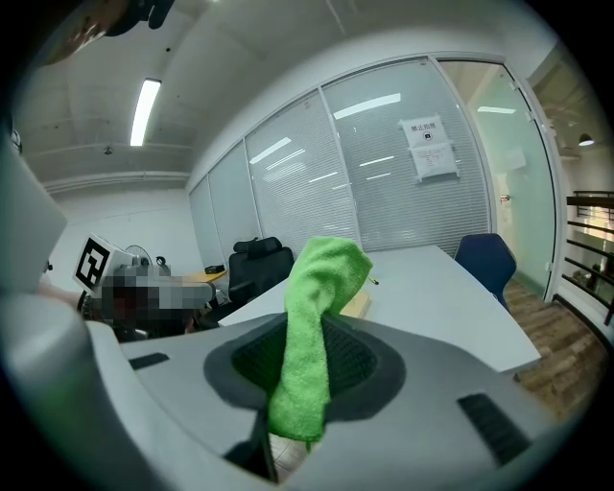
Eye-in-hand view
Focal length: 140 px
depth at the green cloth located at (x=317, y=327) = 9.7 cm
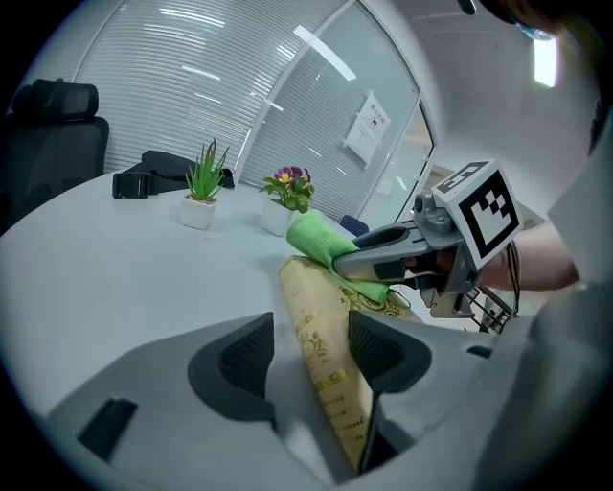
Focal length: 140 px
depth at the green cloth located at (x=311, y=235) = 16.2 cm
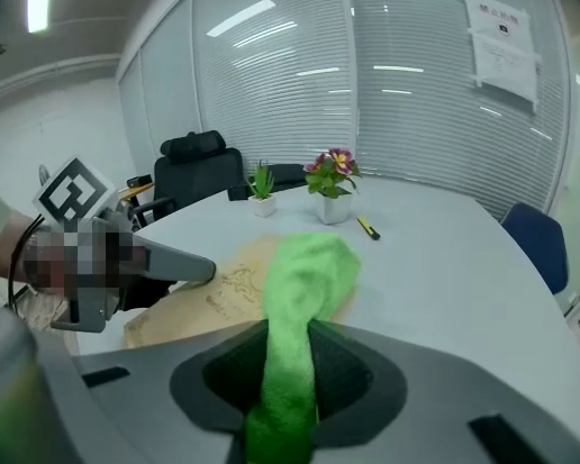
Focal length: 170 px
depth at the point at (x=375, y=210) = 41.5 cm
